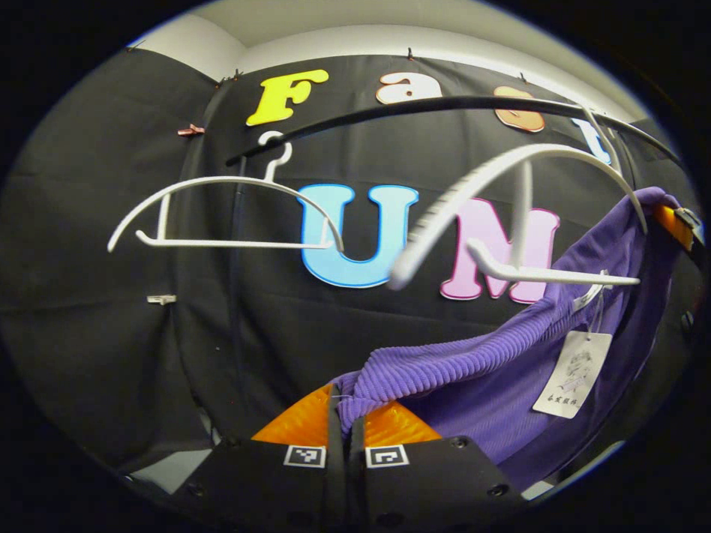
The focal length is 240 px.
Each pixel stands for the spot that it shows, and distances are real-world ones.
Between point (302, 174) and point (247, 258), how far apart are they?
1.095 feet

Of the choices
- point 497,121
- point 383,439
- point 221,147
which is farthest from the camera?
point 221,147

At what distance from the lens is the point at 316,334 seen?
0.641 m

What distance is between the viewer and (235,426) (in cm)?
73.0

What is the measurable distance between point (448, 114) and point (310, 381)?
1047 mm

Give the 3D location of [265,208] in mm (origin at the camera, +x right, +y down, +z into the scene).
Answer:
(-275, -204, 684)

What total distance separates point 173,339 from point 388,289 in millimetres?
801

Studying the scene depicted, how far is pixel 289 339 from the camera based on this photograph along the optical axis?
0.659 meters

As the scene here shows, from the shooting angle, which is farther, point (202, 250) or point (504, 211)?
point (202, 250)

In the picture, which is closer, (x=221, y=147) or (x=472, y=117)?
(x=472, y=117)

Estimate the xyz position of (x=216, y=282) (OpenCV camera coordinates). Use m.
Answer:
(-0.464, 0.061, 0.704)

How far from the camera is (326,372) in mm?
641

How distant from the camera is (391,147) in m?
0.614

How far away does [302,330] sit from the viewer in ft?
2.129

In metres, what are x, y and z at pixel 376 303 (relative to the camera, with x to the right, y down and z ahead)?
(0.055, 0.107, 0.608)

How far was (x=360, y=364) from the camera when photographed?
2.033ft

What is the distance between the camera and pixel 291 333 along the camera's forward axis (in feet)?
2.154

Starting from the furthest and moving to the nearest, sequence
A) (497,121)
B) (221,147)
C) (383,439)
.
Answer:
(221,147)
(497,121)
(383,439)

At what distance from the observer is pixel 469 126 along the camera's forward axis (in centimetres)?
56.4

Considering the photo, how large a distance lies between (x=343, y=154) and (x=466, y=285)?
0.543 meters

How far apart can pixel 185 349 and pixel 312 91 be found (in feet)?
3.994

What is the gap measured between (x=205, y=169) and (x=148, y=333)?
2.341 ft

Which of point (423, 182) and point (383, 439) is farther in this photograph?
point (423, 182)
